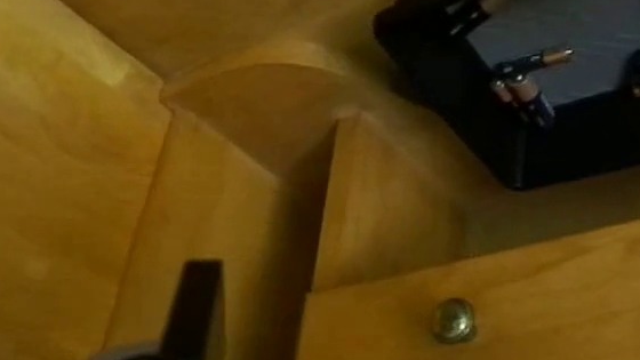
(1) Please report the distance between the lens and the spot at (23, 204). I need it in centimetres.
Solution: Somewhere near 45.8 centimetres.
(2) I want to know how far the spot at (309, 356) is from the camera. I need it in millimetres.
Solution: It's roughly 421 millimetres from the lens.
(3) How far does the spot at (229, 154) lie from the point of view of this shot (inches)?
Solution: 23.1 inches.
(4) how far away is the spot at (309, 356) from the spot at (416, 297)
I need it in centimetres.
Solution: The distance is about 6.5 centimetres.
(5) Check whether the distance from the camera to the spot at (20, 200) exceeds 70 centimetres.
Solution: no
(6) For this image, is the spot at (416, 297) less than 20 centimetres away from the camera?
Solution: no
